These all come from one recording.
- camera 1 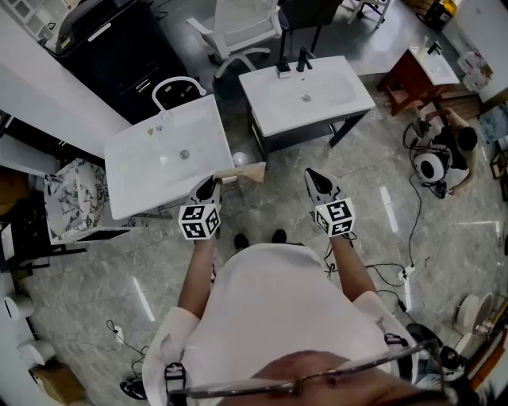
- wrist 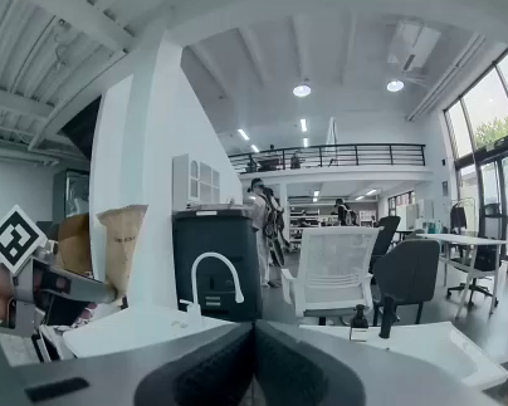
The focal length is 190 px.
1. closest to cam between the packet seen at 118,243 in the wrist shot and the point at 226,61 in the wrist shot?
The packet seen at 118,243 in the wrist shot
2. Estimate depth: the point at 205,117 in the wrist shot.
Around 3.39 metres
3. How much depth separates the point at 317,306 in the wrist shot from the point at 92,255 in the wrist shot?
Around 0.39 metres
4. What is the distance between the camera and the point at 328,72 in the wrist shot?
Around 4.84 metres
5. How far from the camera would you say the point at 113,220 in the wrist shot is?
Around 0.16 metres
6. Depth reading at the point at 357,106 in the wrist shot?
Around 5.48 metres
